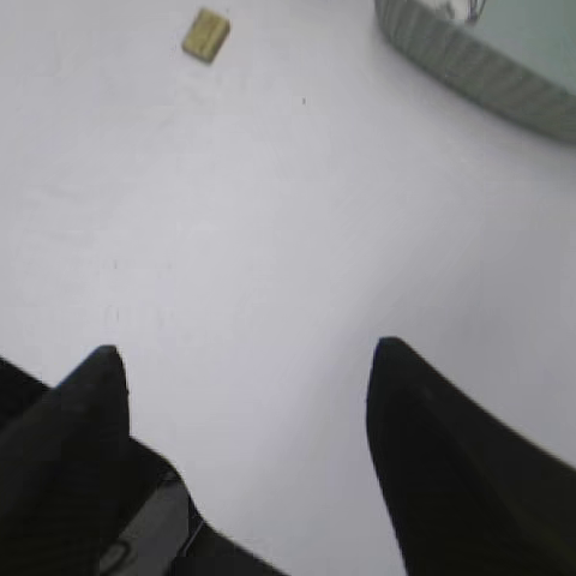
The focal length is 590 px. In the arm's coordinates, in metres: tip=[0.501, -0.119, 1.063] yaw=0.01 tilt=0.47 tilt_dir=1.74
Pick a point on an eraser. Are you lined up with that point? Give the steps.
Eraser: at (207, 34)
Where the gripper would land: (275, 316)
Offset right in the image ≈ -0.043 m
Offset up in the image ≈ 0.190 m
Image right, in the arm's axes = (cos(yaw), sin(yaw)) = (cos(0.01), sin(0.01)) = (1.000, 0.010)
Image up, in the arm's axes = (-sin(yaw), cos(yaw)) = (-0.010, 1.000)
Move = offset right · image right + offset up · image up = -0.043 · (1.000, 0.010) + 0.190 · (-0.010, 1.000) = (-0.045, 0.190) m
Goal = tip + move = (0.501, -0.119) + (-0.045, 0.190) = (0.456, 0.071) m
Distance to move = √((-0.045)² + 0.190²) = 0.195 m
Lined up (within 0.02 m)? 0.195 ≥ 0.02, so no
